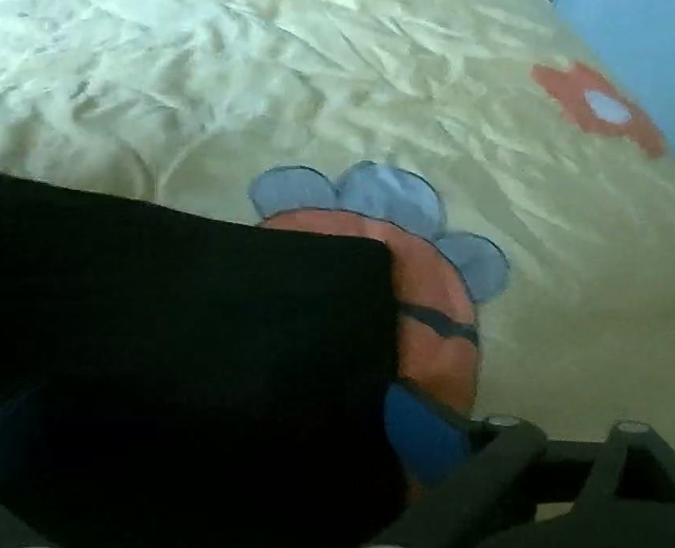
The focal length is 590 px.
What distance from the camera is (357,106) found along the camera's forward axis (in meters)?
0.276

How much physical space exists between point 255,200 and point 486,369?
10.1cm

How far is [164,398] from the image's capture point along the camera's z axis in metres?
0.133

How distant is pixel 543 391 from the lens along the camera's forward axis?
0.175m

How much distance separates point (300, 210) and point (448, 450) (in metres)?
0.126

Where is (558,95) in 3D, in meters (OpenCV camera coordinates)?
(0.134, -0.101, 0.322)

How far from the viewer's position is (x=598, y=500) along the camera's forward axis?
7.0cm

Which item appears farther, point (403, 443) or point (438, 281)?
point (438, 281)

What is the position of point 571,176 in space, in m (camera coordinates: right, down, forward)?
(0.112, -0.044, 0.264)

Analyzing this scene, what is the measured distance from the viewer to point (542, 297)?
0.671 feet

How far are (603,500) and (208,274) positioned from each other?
0.128 metres

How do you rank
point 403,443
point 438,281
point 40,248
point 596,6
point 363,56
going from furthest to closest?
point 596,6
point 363,56
point 438,281
point 40,248
point 403,443

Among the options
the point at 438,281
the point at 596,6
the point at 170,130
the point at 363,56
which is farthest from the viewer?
the point at 596,6

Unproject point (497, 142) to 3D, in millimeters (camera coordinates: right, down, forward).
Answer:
(79, -61, 274)

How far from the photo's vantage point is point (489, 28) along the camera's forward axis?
38.7 cm

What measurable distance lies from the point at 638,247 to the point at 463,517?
20.7 centimetres

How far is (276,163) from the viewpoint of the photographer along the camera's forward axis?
231 mm

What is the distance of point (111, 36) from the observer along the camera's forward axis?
0.976 ft

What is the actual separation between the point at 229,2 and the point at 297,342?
0.286m

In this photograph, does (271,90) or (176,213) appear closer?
(176,213)

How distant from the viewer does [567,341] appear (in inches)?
7.53

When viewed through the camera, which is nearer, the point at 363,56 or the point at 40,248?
the point at 40,248

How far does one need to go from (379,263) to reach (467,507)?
4.83 inches
